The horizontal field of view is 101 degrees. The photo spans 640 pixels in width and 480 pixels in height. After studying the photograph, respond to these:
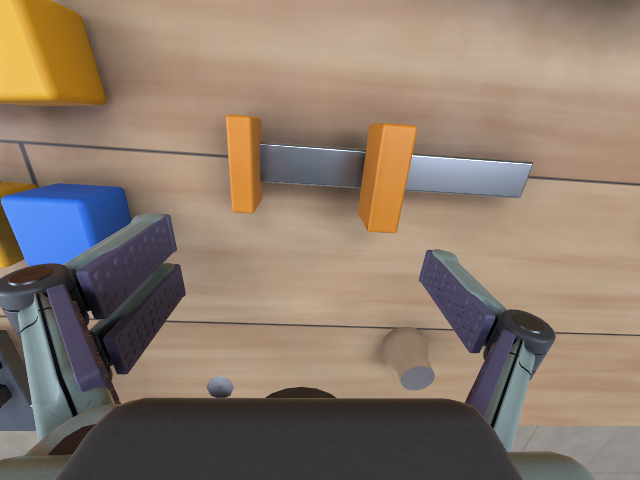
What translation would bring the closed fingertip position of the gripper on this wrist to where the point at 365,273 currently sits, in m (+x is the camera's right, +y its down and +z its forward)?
(0.048, 0.019, 0.100)

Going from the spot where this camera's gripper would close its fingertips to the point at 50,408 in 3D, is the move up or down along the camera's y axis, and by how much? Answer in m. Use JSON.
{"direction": "down", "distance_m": 0.019}

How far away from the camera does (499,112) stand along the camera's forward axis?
18.3 cm

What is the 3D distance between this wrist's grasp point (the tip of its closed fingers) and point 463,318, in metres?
0.073

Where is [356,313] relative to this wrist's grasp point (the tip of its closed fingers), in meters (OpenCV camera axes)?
(0.042, 0.059, 0.117)

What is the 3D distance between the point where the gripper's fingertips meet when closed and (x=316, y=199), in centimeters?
8.3

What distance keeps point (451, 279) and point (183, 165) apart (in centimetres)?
18.6

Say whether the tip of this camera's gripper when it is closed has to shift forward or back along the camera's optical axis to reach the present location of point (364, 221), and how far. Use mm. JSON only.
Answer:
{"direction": "forward", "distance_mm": 27}

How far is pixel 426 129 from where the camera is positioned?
7.33 inches

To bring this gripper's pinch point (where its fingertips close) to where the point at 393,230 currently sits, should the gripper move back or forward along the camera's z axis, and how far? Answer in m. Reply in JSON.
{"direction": "forward", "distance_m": 0.020}

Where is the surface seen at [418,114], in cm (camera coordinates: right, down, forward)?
(6.8, -8.6, 18.2)

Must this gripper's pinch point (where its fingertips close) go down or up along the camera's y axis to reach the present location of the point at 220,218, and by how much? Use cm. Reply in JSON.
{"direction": "up", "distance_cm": 2.7}

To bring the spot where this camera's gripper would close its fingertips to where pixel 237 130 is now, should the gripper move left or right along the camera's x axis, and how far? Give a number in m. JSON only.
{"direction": "left", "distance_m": 0.037}

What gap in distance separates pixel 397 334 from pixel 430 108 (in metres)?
0.193

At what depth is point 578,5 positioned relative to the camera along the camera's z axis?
0.161 metres

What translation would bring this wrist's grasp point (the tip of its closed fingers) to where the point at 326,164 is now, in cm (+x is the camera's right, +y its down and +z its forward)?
(1.2, -6.0, 4.4)

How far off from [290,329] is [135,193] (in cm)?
17.2

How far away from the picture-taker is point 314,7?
157 millimetres

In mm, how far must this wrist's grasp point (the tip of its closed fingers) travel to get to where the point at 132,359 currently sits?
78

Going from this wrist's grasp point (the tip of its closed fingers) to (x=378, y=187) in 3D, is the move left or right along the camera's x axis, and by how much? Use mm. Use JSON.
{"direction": "right", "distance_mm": 39}
